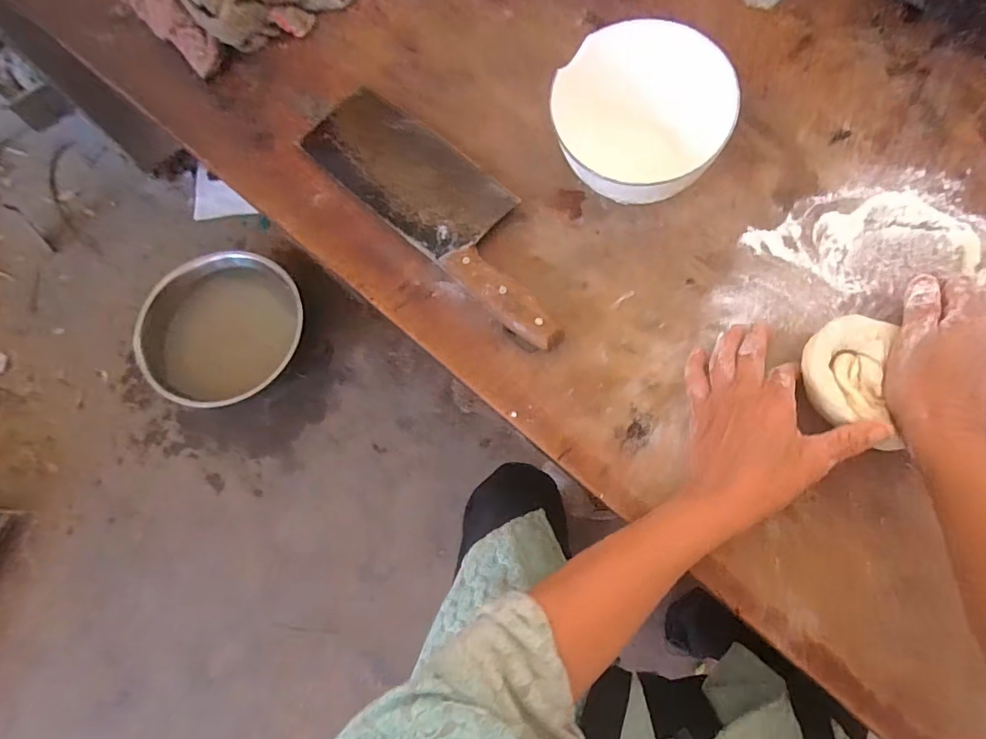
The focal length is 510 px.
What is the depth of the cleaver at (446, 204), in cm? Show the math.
Opposite edges: (318, 123), (561, 334)
Physical size ≈ 28.4 cm
Size in the image = sqrt((561 - 318)^2 + (334 - 123)^2) = 322 px
Depth = focal length * physical size / size in the image = 510 * 28.4 / 322 = 45.0 cm
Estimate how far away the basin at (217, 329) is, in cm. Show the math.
Opposite edges: (134, 329), (303, 329)
Physical size ≈ 33.4 cm
Size in the image = 303 - 134 = 169 px
Depth = focal length * physical size / size in the image = 510 * 33.4 / 169 = 100.8 cm
